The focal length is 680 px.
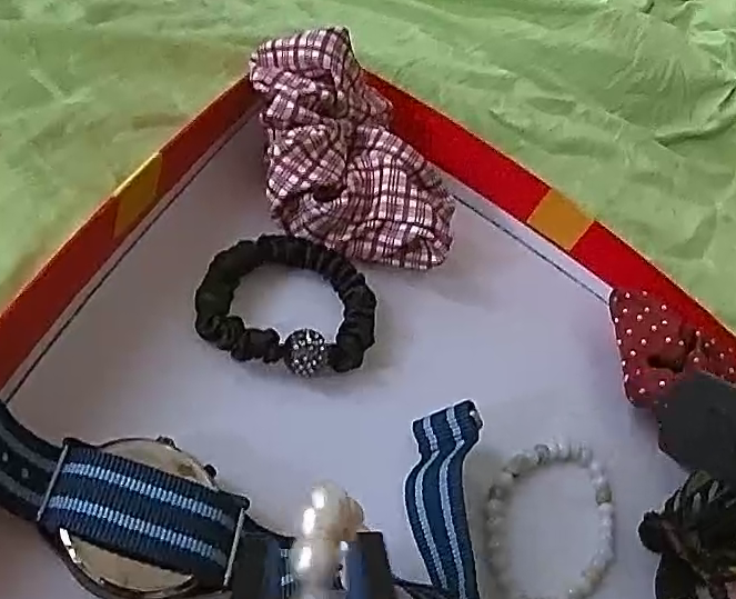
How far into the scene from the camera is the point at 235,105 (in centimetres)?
24.1

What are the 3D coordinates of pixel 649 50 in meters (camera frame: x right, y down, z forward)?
(0.230, -0.206, 0.495)

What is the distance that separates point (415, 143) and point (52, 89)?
15.4cm

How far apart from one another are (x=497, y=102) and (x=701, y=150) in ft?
0.81

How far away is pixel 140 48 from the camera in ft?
0.88

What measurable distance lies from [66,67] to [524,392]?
21.8 cm

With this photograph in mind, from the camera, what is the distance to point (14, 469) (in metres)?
0.13

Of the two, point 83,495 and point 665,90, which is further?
point 665,90

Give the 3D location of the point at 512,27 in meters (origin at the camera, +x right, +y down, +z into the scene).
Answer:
(0.106, -0.198, 0.459)

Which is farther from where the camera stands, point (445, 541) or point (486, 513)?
point (486, 513)

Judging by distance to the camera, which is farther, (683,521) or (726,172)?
(726,172)

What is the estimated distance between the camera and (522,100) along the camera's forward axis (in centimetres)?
42.7

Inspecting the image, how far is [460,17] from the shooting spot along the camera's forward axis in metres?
0.45

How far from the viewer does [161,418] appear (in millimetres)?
170

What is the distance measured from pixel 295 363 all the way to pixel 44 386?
0.07 meters

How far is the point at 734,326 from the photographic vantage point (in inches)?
14.58

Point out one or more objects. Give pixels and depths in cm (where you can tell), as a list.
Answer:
- pearl bracelet [322,547]
- blue striped strap [100,513]: 13.5 cm
- red-rimmed white tray [100,258]: 18.2 cm

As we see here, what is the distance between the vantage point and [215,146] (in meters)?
0.24
